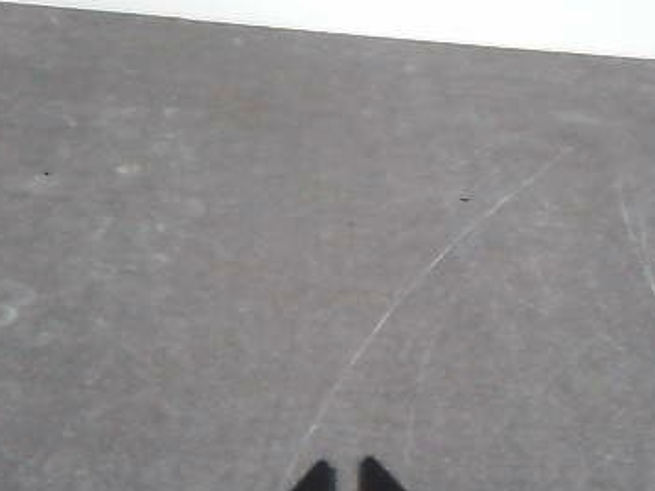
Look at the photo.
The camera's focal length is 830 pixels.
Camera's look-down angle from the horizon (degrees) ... 31
